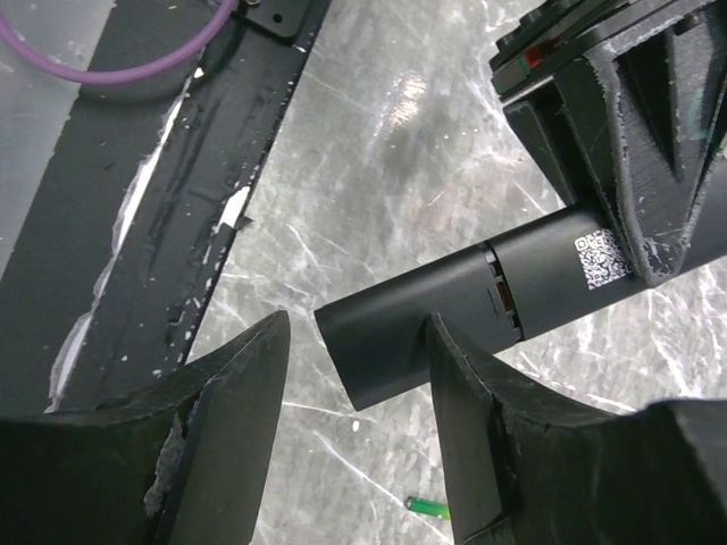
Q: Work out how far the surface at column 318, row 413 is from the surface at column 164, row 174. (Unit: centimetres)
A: The straight-line distance between the surface at column 318, row 413 and the surface at column 164, row 174 is 20.2 cm.
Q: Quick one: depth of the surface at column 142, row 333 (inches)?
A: In camera coordinates, the surface at column 142, row 333 has a depth of 11.7 in.
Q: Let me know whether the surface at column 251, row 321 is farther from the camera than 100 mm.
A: yes
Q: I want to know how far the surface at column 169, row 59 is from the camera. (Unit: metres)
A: The camera is separated from the surface at column 169, row 59 by 0.274 m.
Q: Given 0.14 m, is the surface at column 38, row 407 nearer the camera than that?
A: no
